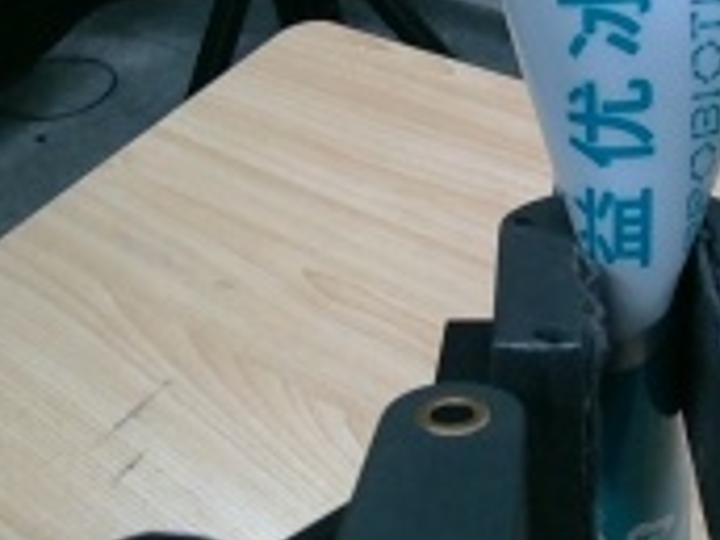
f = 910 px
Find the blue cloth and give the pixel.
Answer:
not found
Give the depth of the point at (483, 14) relative to the camera. No need to be exact.
Answer:
roughly 168 cm
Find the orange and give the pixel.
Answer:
no orange in view
